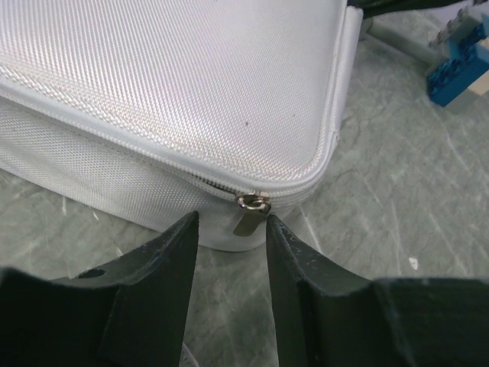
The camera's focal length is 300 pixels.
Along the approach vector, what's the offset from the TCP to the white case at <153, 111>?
1.9 cm.

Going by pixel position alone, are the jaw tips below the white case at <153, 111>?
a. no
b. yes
b

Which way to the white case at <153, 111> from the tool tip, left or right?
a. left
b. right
a

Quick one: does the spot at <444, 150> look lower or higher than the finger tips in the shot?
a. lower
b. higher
b

